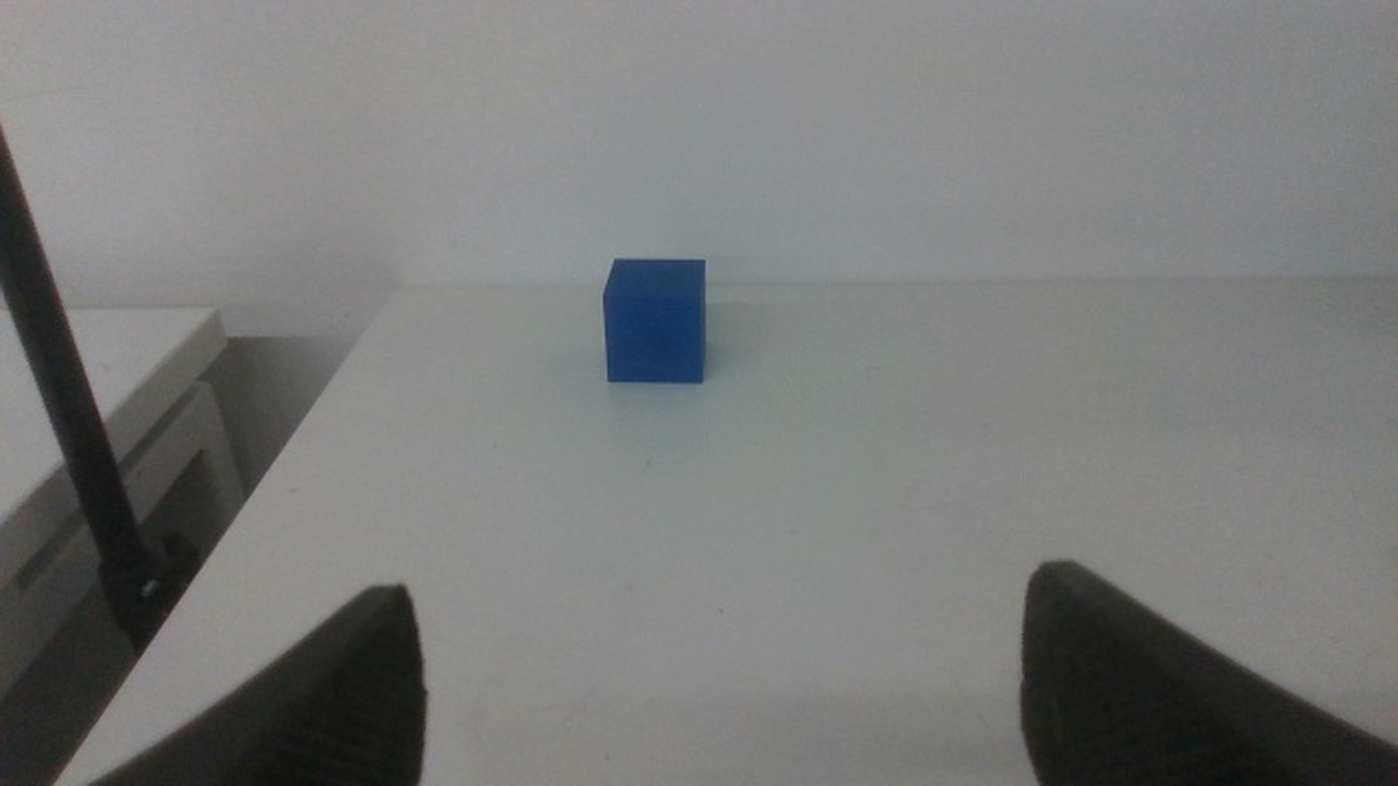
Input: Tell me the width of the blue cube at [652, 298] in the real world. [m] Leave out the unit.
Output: 0.051
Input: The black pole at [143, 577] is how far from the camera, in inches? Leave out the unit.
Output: 18.1
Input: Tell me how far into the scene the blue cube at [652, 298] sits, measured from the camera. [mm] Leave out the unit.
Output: 505
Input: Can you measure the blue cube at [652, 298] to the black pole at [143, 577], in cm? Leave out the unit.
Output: 27.3
